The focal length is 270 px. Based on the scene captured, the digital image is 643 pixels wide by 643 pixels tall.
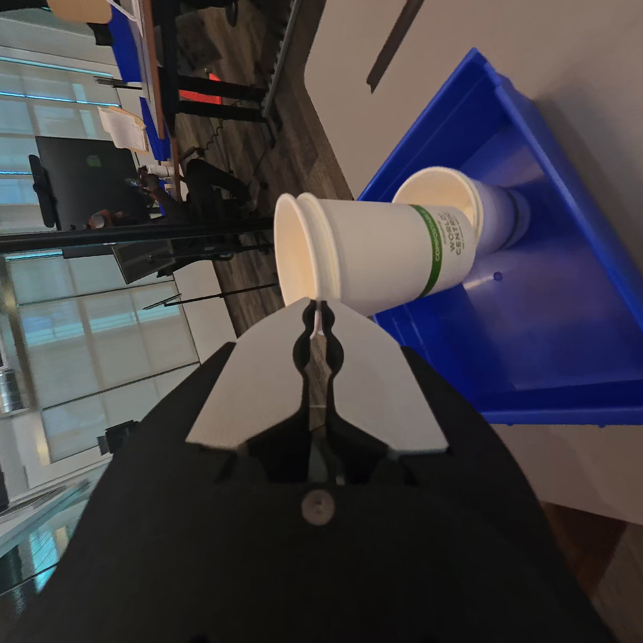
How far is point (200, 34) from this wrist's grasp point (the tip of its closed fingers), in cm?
283.2

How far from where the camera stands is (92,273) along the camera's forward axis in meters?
4.324

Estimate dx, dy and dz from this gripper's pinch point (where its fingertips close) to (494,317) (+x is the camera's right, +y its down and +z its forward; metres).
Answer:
(0.204, 0.006, 0.174)

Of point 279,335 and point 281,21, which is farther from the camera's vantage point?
point 281,21

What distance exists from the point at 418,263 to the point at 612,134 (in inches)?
8.24

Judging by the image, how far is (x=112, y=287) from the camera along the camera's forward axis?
4.389 meters

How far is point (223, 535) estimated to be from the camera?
4.5 centimetres

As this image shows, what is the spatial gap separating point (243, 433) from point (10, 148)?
6.967 meters

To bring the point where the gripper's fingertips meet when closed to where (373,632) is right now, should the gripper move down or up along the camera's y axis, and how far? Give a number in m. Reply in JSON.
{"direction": "down", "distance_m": 0.052}

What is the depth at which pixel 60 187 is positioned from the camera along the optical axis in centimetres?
326.1

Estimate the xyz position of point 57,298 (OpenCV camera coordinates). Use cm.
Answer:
(-394.3, -34.2, 402.3)

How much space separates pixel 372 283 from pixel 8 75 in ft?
25.618

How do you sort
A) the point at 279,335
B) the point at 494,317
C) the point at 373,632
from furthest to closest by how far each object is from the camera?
1. the point at 494,317
2. the point at 279,335
3. the point at 373,632

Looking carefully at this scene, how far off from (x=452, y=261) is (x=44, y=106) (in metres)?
7.494

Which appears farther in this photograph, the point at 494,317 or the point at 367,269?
the point at 494,317

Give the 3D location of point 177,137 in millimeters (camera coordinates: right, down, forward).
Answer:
(-2642, -3382, 4967)

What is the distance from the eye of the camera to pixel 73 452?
143.49 inches

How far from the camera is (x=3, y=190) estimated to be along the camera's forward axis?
4.039 meters

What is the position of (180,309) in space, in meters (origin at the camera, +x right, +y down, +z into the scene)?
(-2.502, -0.205, 4.782)

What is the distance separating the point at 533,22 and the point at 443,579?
0.389 meters

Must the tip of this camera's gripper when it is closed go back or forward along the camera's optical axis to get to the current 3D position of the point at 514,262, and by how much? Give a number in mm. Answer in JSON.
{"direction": "forward", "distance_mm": 143}

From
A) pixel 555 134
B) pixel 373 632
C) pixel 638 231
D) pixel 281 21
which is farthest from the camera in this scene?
pixel 281 21

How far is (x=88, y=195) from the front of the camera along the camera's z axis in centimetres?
339.3

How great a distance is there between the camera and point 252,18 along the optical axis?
6.441 ft

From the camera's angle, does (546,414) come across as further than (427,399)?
Yes

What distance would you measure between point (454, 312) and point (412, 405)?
1.060 feet

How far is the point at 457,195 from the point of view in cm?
22.1
